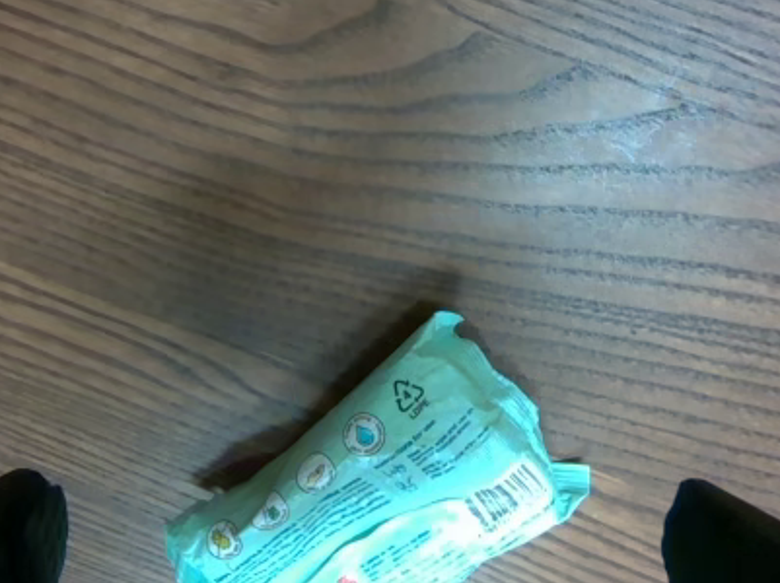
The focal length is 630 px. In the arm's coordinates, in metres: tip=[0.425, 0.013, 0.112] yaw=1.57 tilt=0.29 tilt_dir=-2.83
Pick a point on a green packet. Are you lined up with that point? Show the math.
Green packet: at (417, 484)
Where the gripper would land: (387, 323)
Gap right in the picture ~ 0.011 m
Gap up in the picture ~ -0.045 m
Picture right, in the arm's axes = (cos(yaw), sin(yaw)) = (cos(1.57), sin(1.57)) = (0.001, 1.000)
Picture up, in the arm's axes = (-sin(yaw), cos(yaw)) = (-1.000, 0.001)
Move = gap right * picture right + gap up * picture up = 0.011 * (0.001, 1.000) + (-0.045) * (-1.000, 0.001) = (0.045, 0.011) m
New position = tip + move = (0.425, 0.013) + (0.045, 0.011) = (0.470, 0.024) m
Length of the move = sqrt(0.045**2 + 0.011**2) = 0.046 m
Lined up (within 0.02 m)? 0.046 >= 0.02, so no
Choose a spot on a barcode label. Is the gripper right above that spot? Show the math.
Barcode label: at (512, 500)
Where the gripper would land: (387, 323)
Gap right in the picture ~ 0.041 m
Gap up in the picture ~ -0.051 m
Picture right, in the arm's axes = (cos(yaw), sin(yaw)) = (cos(1.57), sin(1.57)) = (0.001, 1.000)
Picture up, in the arm's axes = (-sin(yaw), cos(yaw)) = (-1.000, 0.001)
Move = gap right * picture right + gap up * picture up = 0.041 * (0.001, 1.000) + (-0.051) * (-1.000, 0.001) = (0.051, 0.041) m
New position = tip + move = (0.425, 0.013) + (0.051, 0.041) = (0.476, 0.054) m
Length of the move = sqrt(0.051**2 + 0.041**2) = 0.065 m
Lined up (within 0.02 m)? 0.065 >= 0.02, so no
